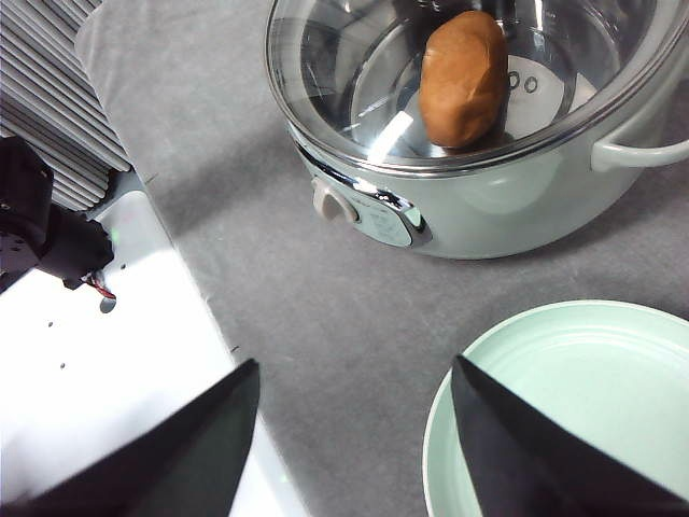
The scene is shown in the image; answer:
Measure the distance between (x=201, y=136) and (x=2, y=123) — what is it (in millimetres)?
1081

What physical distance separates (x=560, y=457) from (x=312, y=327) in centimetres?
31.6

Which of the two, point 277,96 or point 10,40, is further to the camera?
point 10,40

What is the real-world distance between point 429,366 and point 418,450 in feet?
0.183

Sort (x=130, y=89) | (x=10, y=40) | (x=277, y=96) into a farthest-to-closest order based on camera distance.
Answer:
(x=10, y=40) → (x=130, y=89) → (x=277, y=96)

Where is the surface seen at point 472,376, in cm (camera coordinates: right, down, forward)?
(2.7, 2.8, 11.3)

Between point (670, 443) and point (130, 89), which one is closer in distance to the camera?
point (670, 443)

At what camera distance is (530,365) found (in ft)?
1.036

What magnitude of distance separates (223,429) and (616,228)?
12.58 inches

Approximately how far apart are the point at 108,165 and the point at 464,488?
153.6 centimetres

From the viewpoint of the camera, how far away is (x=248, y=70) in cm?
51.9

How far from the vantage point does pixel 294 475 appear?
350 millimetres

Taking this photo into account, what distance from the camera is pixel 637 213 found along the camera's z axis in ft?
1.094

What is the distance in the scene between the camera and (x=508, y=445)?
0.286 feet

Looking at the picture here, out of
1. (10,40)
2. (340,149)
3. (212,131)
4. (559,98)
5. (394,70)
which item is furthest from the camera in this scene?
(10,40)

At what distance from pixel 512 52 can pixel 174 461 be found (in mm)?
385

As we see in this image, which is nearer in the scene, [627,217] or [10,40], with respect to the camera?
[627,217]

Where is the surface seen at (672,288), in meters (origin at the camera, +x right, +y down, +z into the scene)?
(0.202, 0.020, 0.310)

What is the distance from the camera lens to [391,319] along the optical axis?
36.7 centimetres

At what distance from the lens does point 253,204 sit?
453mm

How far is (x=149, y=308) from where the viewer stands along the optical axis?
0.451m

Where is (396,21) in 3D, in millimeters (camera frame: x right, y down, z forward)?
(34, -189, 392)

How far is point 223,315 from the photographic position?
42.0 centimetres
